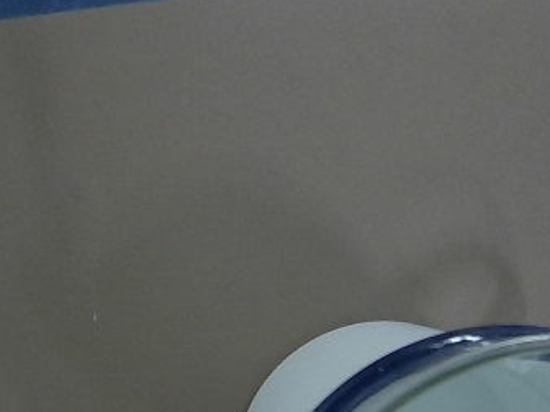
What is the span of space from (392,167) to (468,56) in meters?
0.046

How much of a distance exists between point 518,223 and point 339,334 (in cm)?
7.3

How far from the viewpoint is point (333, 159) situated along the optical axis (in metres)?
0.261

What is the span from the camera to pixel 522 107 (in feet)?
0.889

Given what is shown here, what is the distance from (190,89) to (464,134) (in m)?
0.094

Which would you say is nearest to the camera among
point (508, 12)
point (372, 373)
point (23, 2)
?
point (372, 373)

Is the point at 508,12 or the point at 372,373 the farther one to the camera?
the point at 508,12

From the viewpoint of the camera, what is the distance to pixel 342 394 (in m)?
0.173

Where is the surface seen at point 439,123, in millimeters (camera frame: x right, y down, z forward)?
(55, -28, 267)

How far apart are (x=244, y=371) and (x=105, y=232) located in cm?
6.6

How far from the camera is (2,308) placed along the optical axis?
243 mm

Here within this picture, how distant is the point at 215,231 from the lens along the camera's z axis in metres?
0.254

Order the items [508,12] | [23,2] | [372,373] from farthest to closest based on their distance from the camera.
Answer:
[508,12] > [23,2] > [372,373]

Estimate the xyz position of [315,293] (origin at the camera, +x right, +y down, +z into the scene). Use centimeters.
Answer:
(1.3, 3.0, 25.7)

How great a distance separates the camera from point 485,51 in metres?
0.271

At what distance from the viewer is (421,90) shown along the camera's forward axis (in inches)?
10.50

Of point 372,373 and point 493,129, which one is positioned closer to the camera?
point 372,373

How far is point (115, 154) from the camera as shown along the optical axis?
25.1 cm

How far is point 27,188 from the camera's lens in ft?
0.809

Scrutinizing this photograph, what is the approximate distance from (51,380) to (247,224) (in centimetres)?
8.3

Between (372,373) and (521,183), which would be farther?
(521,183)

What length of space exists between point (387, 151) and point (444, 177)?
0.022 m

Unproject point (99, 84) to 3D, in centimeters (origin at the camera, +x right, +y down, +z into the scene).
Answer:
(-5.8, -4.1, 25.2)
